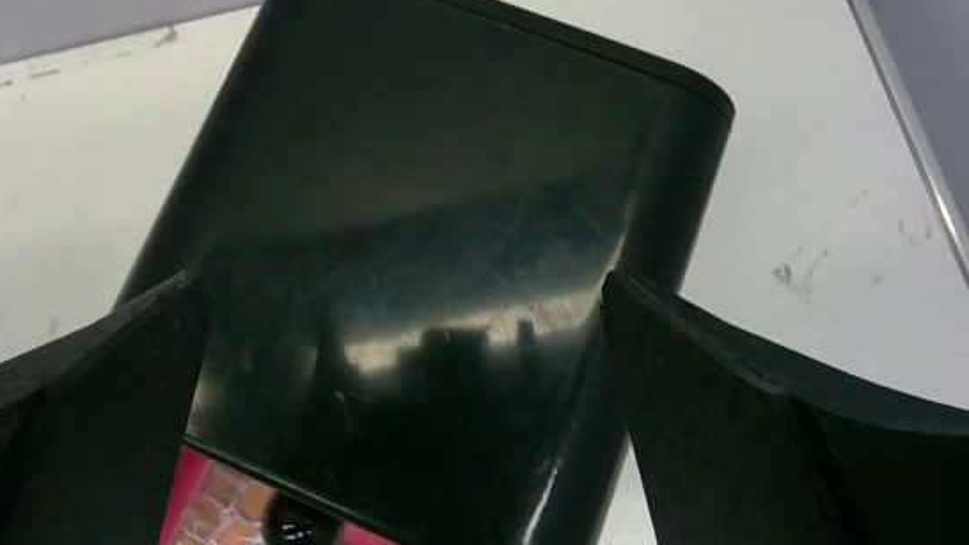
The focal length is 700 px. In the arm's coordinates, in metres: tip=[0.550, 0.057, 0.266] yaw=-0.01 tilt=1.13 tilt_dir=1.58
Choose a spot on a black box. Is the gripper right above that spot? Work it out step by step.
Black box: pixel (437, 265)
Spot straight below the gripper: (415, 327)
Offset right in the picture ≈ 0.008 m
Offset up in the picture ≈ 0.021 m
Picture right, in the arm's axes = (cos(yaw), sin(yaw)) = (cos(-0.01), sin(-0.01)) = (1.000, -0.010)
Picture up, in the arm's axes = (-sin(yaw), cos(yaw)) = (0.010, 1.000)
Move = offset right × picture right + offset up × picture up = 0.008 × (1.000, -0.010) + 0.021 × (0.010, 1.000) = (0.008, 0.021) m
Goal = tip + move = (0.550, 0.057) + (0.008, 0.021) = (0.558, 0.078) m
Distance to move = √(0.008² + 0.021²) = 0.022 m
Lined up (within 0.02 m)? 0.022 ≥ 0.02, so no
